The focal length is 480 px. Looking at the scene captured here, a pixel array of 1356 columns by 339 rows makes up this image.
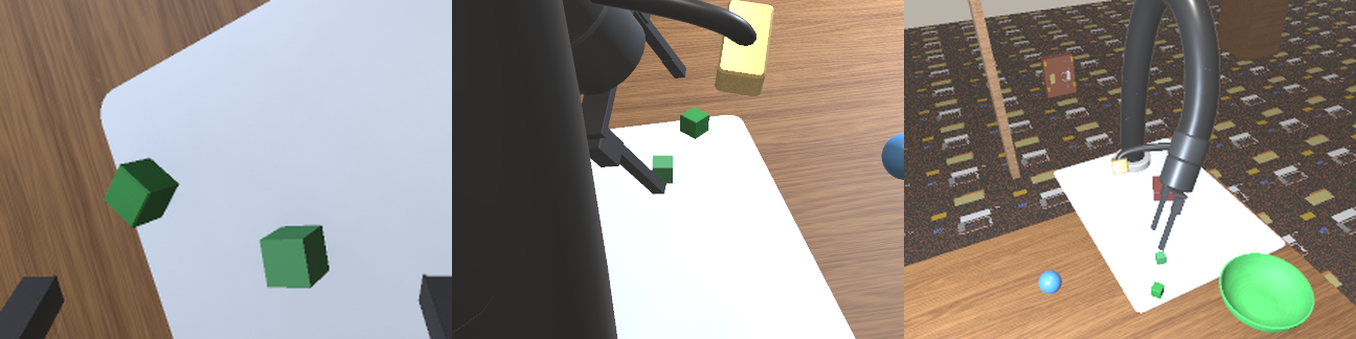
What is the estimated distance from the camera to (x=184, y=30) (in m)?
0.198

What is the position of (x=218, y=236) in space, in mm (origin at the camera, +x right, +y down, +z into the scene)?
(-2, 27, 203)

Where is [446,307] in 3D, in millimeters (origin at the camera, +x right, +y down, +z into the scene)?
(53, 33, 113)

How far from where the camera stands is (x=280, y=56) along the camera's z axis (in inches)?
6.80

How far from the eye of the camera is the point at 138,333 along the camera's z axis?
24.4cm

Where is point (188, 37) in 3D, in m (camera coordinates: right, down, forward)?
(-0.015, -0.055, 0.198)

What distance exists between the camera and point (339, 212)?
0.560ft

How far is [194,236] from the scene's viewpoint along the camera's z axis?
21.1 cm

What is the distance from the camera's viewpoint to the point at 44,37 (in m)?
0.247

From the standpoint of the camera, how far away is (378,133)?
0.516 ft

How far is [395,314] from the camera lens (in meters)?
0.166

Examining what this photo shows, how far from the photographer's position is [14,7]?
0.256m
